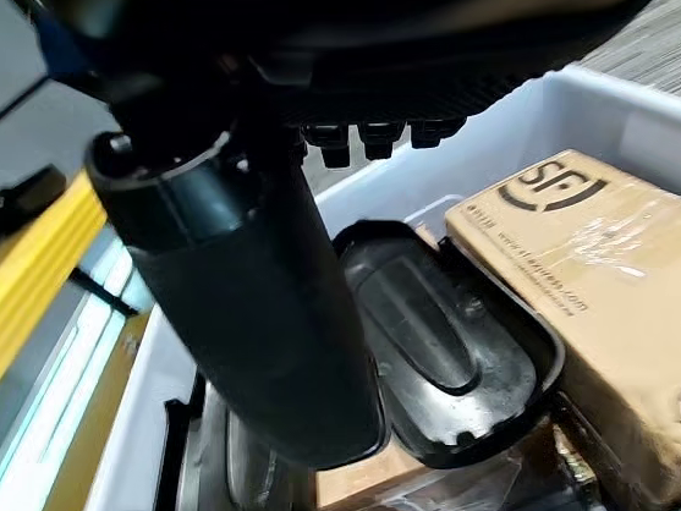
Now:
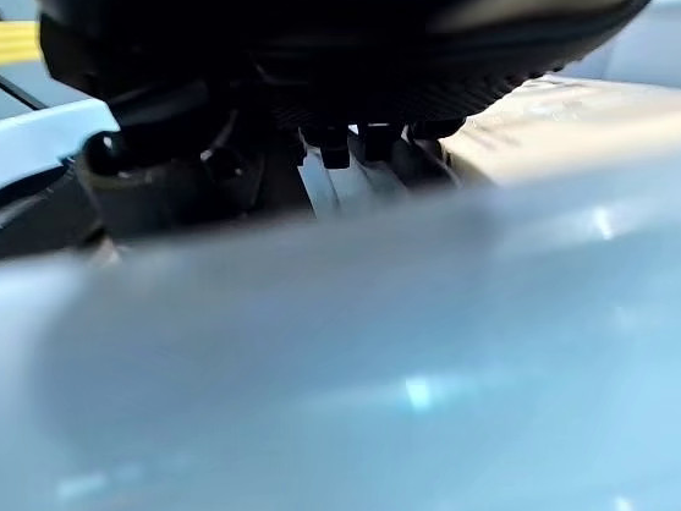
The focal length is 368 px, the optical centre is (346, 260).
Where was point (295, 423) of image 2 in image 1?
out of view
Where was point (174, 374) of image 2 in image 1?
out of view
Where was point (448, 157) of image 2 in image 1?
[597, 374]
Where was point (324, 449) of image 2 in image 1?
out of view
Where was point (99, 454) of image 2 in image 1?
out of view
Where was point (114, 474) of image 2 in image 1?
out of view
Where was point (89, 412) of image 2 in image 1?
out of view
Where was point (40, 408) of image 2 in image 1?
out of view
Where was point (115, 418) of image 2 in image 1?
out of view
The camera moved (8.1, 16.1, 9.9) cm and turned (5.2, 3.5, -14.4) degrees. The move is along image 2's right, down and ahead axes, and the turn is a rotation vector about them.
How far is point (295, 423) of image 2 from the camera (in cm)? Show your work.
Same point in image 1: out of view, so can't triangulate
Estimated depth ≈ 7.9 cm
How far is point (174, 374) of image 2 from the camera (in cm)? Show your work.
Same point in image 1: out of view, so can't triangulate
Estimated depth ≈ 7.4 cm
